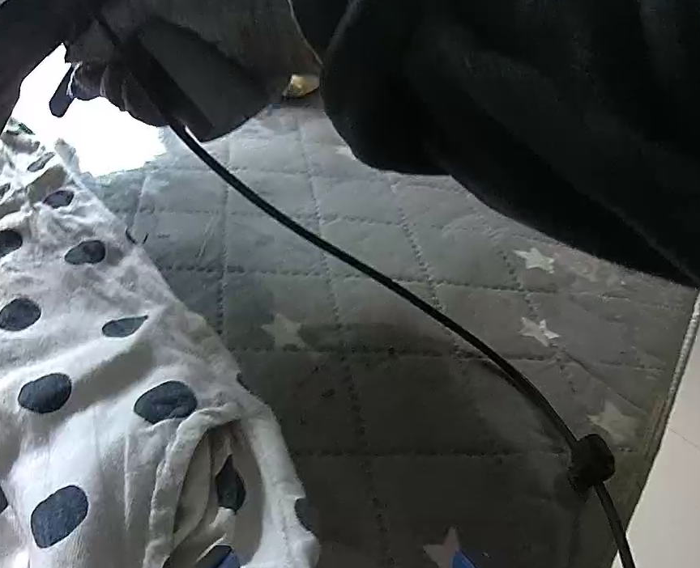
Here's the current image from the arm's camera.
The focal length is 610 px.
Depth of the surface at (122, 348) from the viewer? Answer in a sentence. Judging by eye, the surface at (122, 348) is 21.2 centimetres from the camera.
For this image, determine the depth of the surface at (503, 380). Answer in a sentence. The surface at (503, 380) has a depth from the camera of 22.8 centimetres.
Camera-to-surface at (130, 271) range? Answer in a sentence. The surface at (130, 271) has a depth from the camera of 25.1 centimetres.
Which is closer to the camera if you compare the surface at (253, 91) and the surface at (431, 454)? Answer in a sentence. In this photo, of the surface at (253, 91) and the surface at (431, 454), the one closer to the camera is the surface at (431, 454).
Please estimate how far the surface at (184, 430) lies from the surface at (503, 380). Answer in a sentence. The distance of the surface at (184, 430) from the surface at (503, 380) is about 12.3 centimetres.
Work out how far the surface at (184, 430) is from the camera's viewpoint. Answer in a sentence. The depth at the surface at (184, 430) is 18.4 centimetres.
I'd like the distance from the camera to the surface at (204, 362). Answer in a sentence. The camera is separated from the surface at (204, 362) by 21.1 centimetres.
